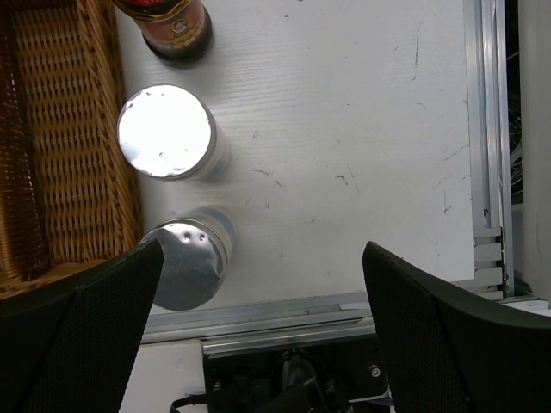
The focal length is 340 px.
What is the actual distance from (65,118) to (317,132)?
0.25 metres

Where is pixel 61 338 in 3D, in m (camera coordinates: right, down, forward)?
(-0.052, 0.031, 0.081)

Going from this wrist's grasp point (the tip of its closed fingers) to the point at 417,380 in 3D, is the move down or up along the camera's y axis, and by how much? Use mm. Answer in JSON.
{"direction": "down", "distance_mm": 30}

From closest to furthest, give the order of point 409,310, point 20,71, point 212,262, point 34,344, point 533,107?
point 34,344
point 409,310
point 212,262
point 20,71
point 533,107

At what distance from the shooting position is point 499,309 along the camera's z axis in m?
0.08

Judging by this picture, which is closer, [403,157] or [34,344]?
[34,344]

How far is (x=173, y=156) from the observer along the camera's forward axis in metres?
0.20

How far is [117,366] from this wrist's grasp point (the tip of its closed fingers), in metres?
0.07

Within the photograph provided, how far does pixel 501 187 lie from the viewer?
0.40 meters

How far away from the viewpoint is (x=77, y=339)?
0.09 m

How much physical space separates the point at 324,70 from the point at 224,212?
181 millimetres

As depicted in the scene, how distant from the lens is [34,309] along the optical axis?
7.5 centimetres

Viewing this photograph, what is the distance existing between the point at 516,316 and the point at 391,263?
0.150 feet

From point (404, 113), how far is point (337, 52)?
95 millimetres

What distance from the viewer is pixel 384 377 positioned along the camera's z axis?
377 mm

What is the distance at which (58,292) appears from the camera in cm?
8.9

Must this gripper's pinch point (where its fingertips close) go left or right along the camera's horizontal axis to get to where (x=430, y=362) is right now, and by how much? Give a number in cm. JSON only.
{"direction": "right", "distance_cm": 4.6}

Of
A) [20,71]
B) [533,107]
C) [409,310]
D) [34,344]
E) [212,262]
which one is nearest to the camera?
[34,344]

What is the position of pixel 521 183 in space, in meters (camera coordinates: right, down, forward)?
(0.303, -0.035, 0.412)

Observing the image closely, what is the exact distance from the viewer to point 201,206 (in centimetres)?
35.2

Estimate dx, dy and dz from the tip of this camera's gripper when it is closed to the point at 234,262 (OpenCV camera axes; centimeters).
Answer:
(-3.8, 3.8, 21.2)

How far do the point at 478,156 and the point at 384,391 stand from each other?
0.29m

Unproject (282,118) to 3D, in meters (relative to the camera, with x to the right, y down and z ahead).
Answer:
(0.007, -0.097, 0.351)

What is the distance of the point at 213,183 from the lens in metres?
0.35

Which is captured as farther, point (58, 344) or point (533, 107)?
point (533, 107)

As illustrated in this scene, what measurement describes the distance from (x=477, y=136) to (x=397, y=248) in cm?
15.5

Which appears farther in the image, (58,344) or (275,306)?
(275,306)
